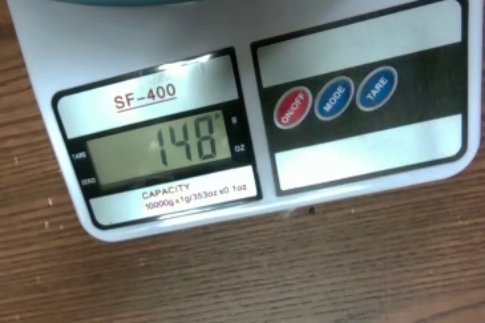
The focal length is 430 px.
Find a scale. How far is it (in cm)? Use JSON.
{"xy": [281, 96], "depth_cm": 15.1}
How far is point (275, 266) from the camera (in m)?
0.19
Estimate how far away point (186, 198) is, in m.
0.17
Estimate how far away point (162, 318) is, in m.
0.20
